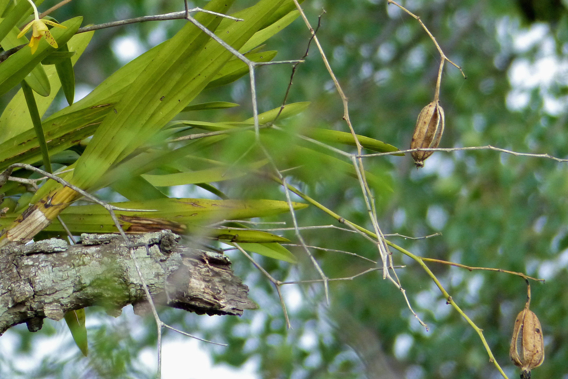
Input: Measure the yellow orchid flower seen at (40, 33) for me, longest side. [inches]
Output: 1.7
